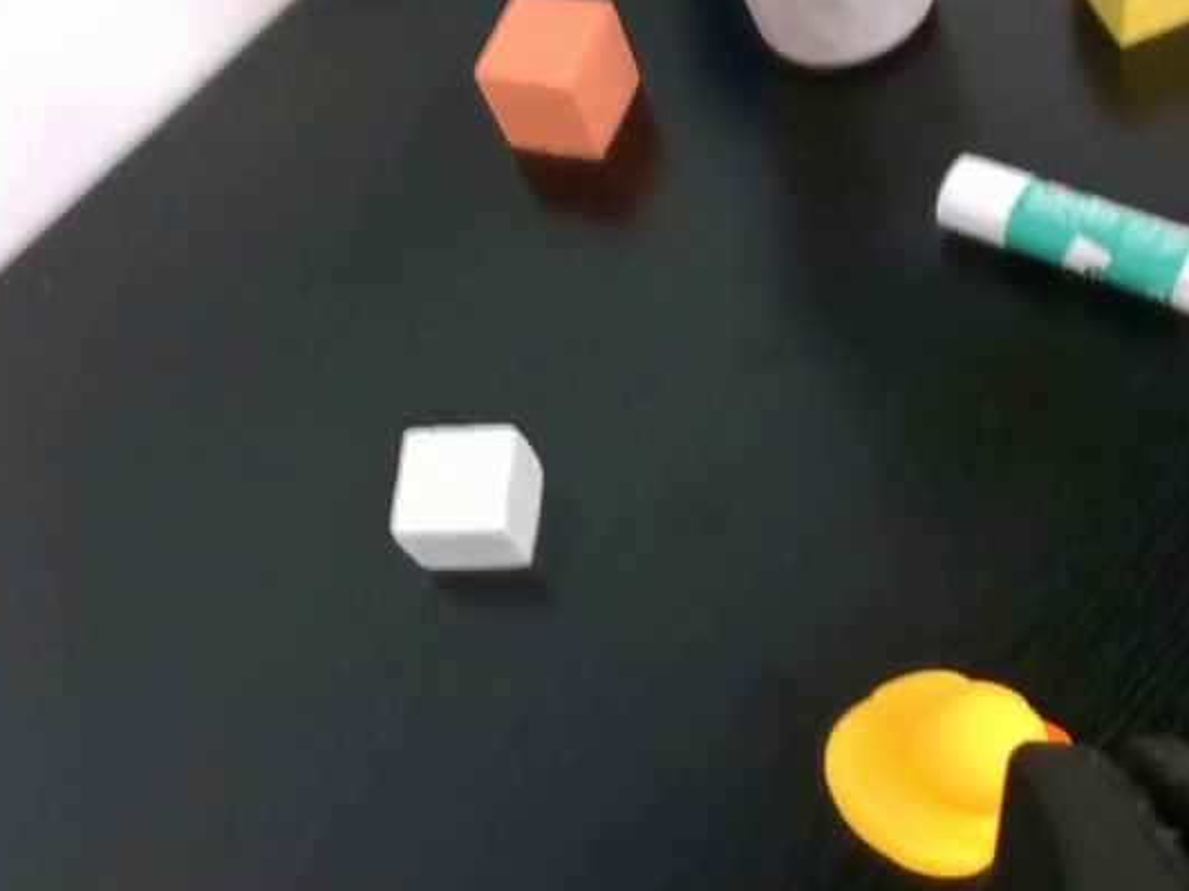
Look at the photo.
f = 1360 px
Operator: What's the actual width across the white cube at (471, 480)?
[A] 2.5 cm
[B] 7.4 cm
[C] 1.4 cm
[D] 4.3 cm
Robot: D
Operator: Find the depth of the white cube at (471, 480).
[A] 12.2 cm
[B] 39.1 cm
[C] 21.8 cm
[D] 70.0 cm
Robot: B
